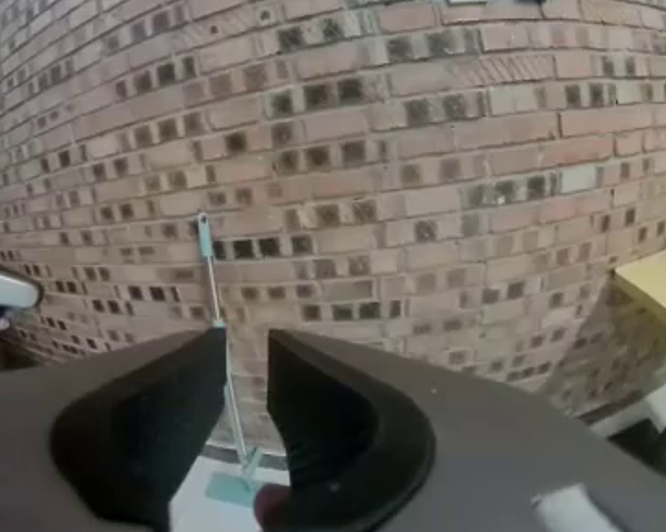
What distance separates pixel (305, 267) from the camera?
It's about 64.4 cm away.
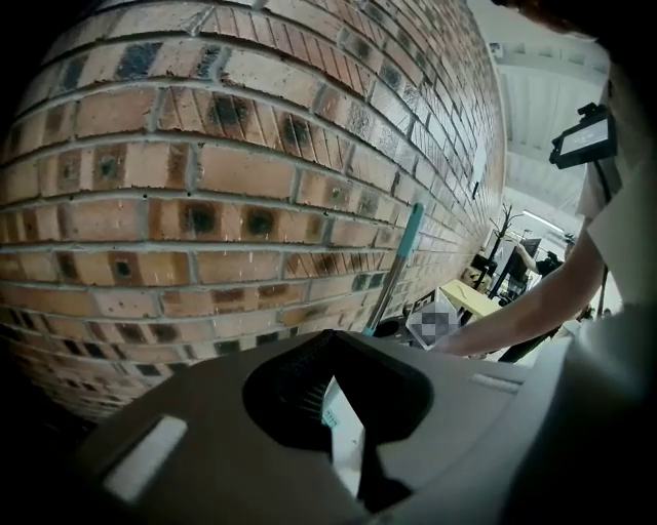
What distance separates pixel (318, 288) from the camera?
It's about 30.4 cm away.
